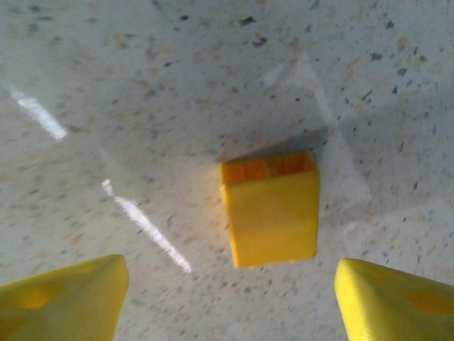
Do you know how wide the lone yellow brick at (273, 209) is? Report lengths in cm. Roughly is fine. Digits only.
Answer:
3
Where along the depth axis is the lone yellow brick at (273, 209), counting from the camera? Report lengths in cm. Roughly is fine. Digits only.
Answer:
9
